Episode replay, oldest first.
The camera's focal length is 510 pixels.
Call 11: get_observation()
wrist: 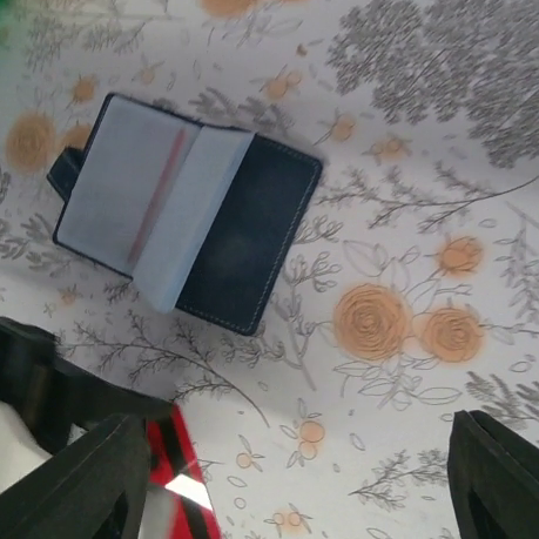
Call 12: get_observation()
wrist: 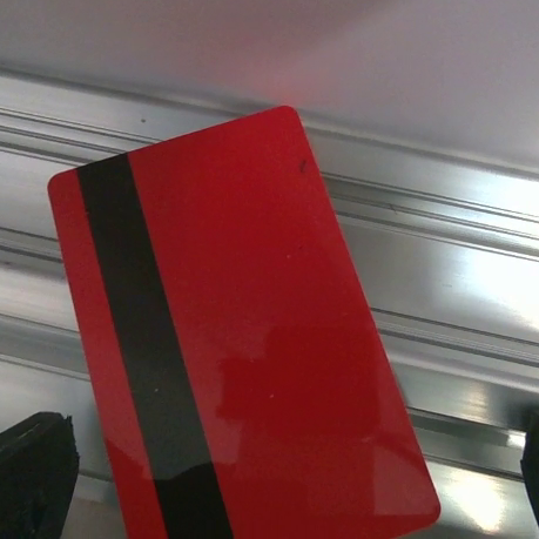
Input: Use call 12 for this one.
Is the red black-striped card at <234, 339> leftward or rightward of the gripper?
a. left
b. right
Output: a. left
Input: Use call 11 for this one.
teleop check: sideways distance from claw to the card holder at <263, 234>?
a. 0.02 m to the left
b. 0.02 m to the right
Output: a. 0.02 m to the left
